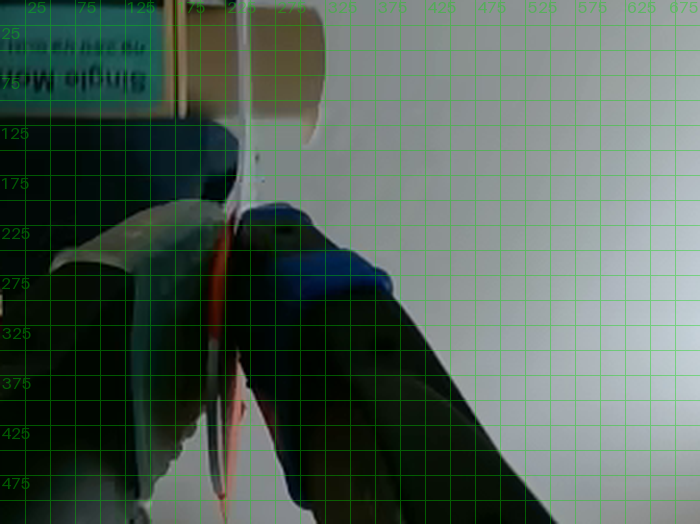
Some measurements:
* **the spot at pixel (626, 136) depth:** 4 ft
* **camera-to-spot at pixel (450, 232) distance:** 5 ft
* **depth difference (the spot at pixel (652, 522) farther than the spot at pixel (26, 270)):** 6 ft
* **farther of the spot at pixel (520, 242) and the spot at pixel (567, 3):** the spot at pixel (520, 242)
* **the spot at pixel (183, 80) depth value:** 2 ft
